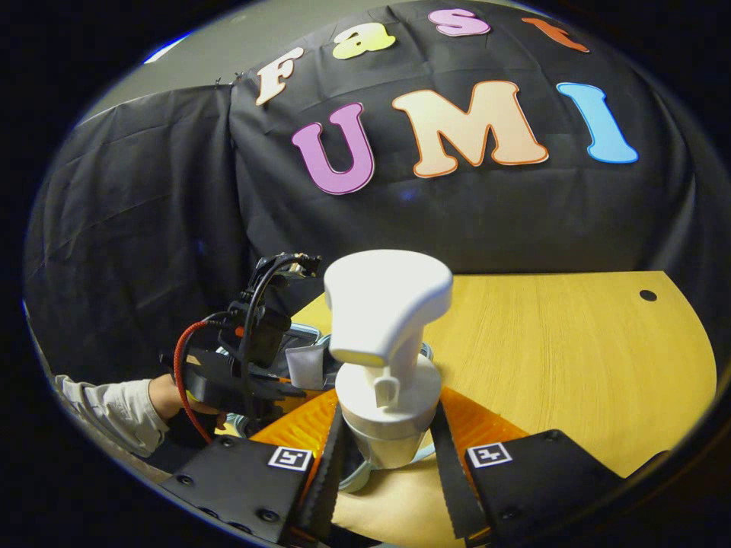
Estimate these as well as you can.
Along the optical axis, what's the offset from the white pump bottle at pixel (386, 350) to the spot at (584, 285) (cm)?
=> about 38.4 cm
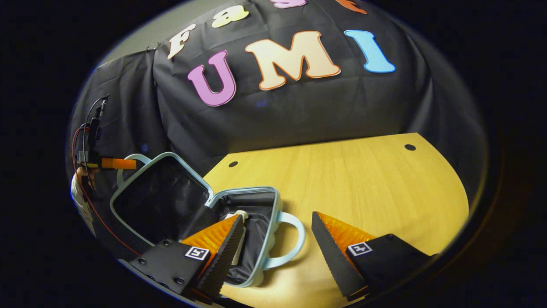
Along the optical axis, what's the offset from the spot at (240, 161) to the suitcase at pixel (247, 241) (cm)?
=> about -44.4 cm
